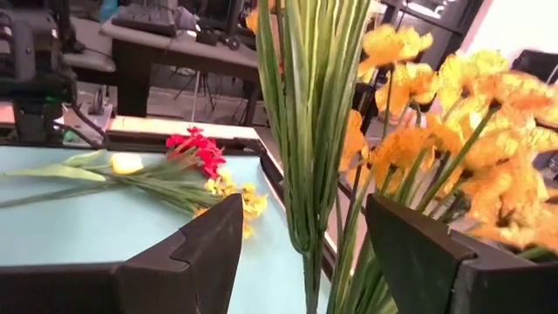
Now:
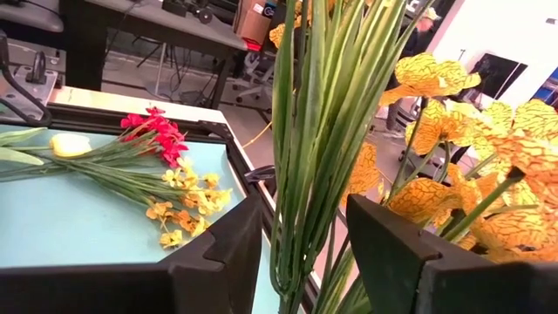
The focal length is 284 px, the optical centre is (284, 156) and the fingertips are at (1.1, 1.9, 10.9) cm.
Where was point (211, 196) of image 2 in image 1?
[249, 201]
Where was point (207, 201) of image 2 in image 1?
[246, 205]
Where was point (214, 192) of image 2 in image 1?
[252, 197]
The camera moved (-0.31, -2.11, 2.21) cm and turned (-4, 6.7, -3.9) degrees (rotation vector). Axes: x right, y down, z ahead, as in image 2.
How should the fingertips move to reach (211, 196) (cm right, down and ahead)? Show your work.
Match in image 1: (249, 201)
Lens distortion: small
With the camera's turn undone = (249, 201) rotated by (4, -6.7, 3.9) degrees = (213, 178)
Disparity in y = 178 − 196 = -18 px
Pixels from centre = 178 − 156 = 22 px
Depth = (focal length × move down − pixels from centre × move ahead) ÷ disparity = (284 × (-2.11) − 22 × 2.21) ÷ (-18) = (-599.24 − 48.62) ÷ (-18) = -647.86 ÷ (-18) = 36.0 cm
Right of the camera = (x − centre x) × depth ÷ focal length = (211 − 284) × 36.0 ÷ 284 = -9.3 cm
Down from the camera = (y − centre y) × depth ÷ focal length = (196 − 156) × 36.0 ÷ 284 = 5.1 cm
From the fingertips = (right, down, depth) − fingertips = (-9.3, 5.1, 36.0) − (1.1, 1.9, 10.9) = (-10.4, 3.2, 25.1) cm
Would the fingertips close on that exact spot? no
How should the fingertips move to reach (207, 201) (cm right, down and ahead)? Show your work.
Match in image 1: (246, 205)
Lens distortion: small
With the camera's turn undone = (246, 205) rotated by (4, -6.7, 3.9) degrees = (209, 182)
Disparity in y = 182 − 201 = -19 px
Pixels from centre = 182 − 156 = 26 px
Depth = (focal length × move down − pixels from centre × move ahead) ÷ disparity = (284 × (-2.11) − 26 × 2.21) ÷ (-19) = (-599.24 − 57.46) ÷ (-19) = -656.7 ÷ (-19) = 34.6 cm
Right of the camera = (x − centre x) × depth ÷ focal length = (207 − 284) × 34.6 ÷ 284 = -9.4 cm
Down from the camera = (y − centre y) × depth ÷ focal length = (201 − 156) × 34.6 ÷ 284 = 5.5 cm
From the fingertips = (right, down, depth) − fingertips = (-9.4, 5.5, 34.6) − (1.1, 1.9, 10.9) = (-10.5, 3.6, 23.7) cm
Would the fingertips close on that exact spot? no
